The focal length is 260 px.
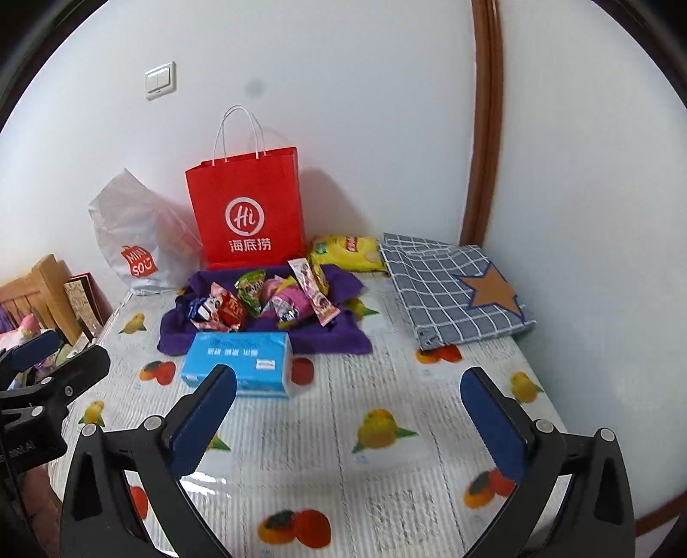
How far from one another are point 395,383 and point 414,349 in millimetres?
75

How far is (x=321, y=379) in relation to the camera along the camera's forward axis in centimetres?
37.8

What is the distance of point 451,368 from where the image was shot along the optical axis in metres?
0.387

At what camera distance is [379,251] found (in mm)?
578

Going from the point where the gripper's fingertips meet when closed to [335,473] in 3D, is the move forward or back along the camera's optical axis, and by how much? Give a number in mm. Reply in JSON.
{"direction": "forward", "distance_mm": 132}

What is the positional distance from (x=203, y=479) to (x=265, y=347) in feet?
0.680

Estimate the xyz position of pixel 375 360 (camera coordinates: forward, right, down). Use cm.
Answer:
(40.6, 4.1, 10.7)

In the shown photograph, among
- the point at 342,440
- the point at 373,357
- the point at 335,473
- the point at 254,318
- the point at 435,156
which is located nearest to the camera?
the point at 335,473

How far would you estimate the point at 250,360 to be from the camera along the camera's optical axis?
329 mm

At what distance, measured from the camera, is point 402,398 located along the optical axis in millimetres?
348

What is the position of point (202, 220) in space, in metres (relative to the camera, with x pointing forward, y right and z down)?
(0.480, -0.308, -0.150)

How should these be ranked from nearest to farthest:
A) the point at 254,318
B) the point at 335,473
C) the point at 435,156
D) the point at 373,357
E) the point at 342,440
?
the point at 335,473, the point at 342,440, the point at 373,357, the point at 254,318, the point at 435,156

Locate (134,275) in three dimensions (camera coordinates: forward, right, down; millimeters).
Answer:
(478, -512, -39)

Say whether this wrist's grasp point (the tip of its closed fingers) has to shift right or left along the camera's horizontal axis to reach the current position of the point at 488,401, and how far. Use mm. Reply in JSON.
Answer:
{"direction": "right", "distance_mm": 51}

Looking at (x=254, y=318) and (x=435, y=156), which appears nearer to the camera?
(x=254, y=318)

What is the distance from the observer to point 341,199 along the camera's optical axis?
0.623m

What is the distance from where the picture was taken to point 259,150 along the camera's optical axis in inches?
20.43

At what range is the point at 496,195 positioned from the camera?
0.574 meters

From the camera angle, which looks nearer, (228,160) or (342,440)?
(342,440)

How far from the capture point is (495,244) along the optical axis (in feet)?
2.006

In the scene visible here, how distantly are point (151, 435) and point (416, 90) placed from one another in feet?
2.304

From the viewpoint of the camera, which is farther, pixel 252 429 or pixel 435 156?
pixel 435 156

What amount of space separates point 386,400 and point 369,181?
1.619 ft

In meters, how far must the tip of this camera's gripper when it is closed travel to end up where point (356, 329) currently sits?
0.316

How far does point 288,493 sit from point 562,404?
0.502m

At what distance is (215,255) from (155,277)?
0.534 ft

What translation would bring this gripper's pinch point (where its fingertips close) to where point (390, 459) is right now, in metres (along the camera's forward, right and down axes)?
(0.145, 0.049, 0.169)
